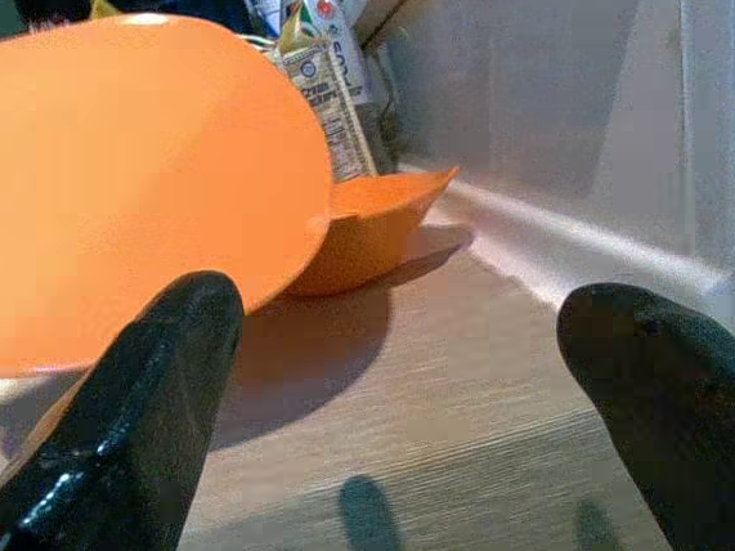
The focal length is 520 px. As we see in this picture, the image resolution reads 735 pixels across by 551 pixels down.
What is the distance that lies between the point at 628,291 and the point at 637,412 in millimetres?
21

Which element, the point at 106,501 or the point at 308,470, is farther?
the point at 308,470

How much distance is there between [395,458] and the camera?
18.7cm

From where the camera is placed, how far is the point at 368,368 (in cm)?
25.2

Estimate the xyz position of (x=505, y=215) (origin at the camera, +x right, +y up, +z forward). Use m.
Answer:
(0.094, 0.041, 0.351)

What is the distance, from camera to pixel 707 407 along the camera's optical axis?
6.7 cm

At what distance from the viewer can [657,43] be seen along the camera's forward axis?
17.6 centimetres

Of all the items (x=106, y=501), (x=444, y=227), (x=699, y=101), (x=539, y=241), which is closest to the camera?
(x=106, y=501)

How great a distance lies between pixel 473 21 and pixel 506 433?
0.26 meters

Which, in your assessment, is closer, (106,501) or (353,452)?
(106,501)

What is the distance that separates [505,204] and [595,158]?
4.79 inches

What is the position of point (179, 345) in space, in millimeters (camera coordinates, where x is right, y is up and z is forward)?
(-26, -10, 73)

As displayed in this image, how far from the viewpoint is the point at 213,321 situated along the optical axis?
8.6 cm

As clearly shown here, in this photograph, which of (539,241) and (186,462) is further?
(539,241)

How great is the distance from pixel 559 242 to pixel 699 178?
10.4 centimetres

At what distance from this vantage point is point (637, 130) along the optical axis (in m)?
0.20

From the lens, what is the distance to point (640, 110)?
0.636 feet

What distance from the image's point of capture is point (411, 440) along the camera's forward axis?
0.19 meters

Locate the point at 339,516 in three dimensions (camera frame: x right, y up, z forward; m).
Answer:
(-0.010, -0.084, 0.182)

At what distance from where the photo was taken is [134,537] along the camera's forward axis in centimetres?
6.2

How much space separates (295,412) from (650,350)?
0.572 ft

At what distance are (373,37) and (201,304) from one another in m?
0.63

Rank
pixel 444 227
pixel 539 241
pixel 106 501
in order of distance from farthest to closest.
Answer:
pixel 444 227 > pixel 539 241 > pixel 106 501
